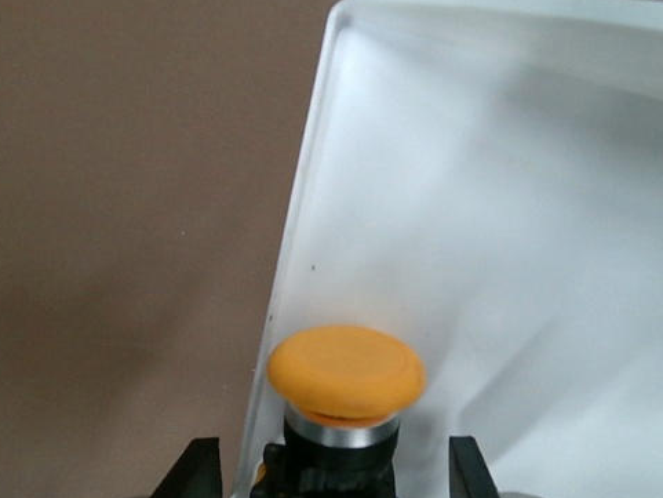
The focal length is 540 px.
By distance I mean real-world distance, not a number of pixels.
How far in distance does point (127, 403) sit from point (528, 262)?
0.349 metres

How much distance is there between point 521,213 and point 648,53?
0.053 m

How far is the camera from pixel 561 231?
140 millimetres

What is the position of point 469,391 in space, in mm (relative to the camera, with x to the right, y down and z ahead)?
(42, 43, 157)

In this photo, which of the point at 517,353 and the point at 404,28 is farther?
the point at 517,353

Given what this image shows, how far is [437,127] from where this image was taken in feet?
0.441

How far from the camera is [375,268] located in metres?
0.145

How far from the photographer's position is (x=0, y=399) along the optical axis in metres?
0.408

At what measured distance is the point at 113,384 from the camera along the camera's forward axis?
0.400 metres

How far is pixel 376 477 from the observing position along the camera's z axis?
142mm

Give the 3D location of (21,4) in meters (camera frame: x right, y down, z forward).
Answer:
(-0.190, -0.150, 0.343)

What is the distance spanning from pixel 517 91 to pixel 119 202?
305mm

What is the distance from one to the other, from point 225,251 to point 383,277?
24.2cm

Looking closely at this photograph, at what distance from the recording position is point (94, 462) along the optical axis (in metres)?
0.417

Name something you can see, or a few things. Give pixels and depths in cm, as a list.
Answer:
- button [345, 371]: 13.2 cm

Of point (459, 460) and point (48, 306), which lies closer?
point (459, 460)

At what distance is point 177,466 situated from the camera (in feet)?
0.452

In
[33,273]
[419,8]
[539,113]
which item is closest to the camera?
[419,8]
